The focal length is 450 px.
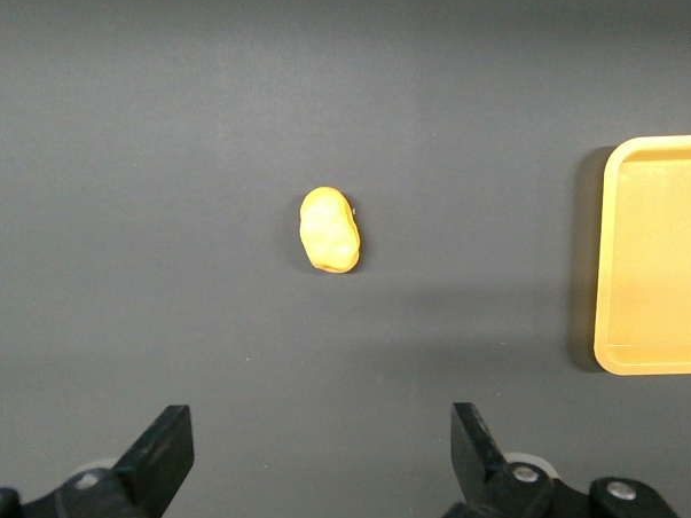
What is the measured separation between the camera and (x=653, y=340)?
520 mm

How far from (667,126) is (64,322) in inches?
28.92

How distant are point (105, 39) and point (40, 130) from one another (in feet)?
0.416

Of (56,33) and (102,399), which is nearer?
(56,33)

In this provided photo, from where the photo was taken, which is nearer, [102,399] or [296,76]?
[296,76]

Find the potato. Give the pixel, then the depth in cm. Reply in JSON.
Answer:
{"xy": [331, 228], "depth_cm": 47.2}

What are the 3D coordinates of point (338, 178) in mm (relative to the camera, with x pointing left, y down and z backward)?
(8, -91, -505)

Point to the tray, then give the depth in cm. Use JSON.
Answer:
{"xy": [662, 353], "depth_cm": 51.4}

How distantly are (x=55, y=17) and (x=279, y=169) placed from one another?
0.944 feet

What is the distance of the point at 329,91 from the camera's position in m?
0.489

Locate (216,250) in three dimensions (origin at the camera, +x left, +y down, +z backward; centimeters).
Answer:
(15.1, -1.0, -52.2)

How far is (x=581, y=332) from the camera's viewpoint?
52.3 centimetres

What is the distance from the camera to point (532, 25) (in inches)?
18.54

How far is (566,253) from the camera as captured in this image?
1.667ft

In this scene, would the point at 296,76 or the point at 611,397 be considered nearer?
the point at 296,76

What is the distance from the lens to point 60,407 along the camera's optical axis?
1.837ft

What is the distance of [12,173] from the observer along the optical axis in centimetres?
51.3

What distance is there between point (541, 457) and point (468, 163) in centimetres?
38.0

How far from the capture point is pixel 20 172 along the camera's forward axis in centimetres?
51.3
